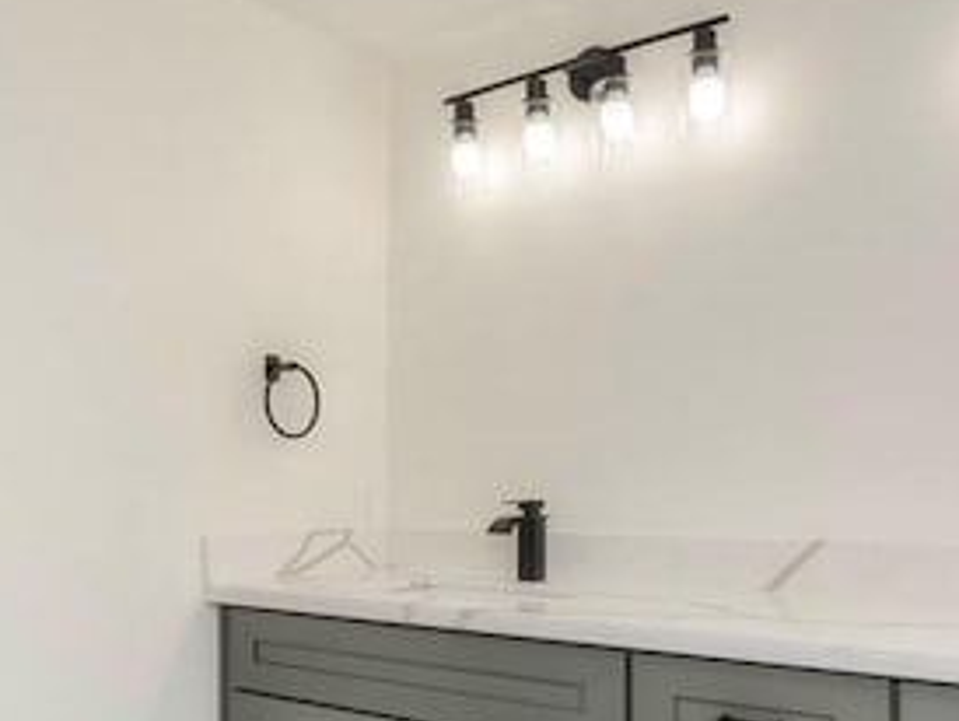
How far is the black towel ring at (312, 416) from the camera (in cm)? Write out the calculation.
Endpoints: (291, 358), (291, 441)
True size ~ 19.2 cm
Size in pixels = 441 - 358 = 83 px
Focal length ~ 1050 px
Distance from the camera = focal length * true size / size in pixels = 1050 * 19.2 / 83 = 242.9 cm
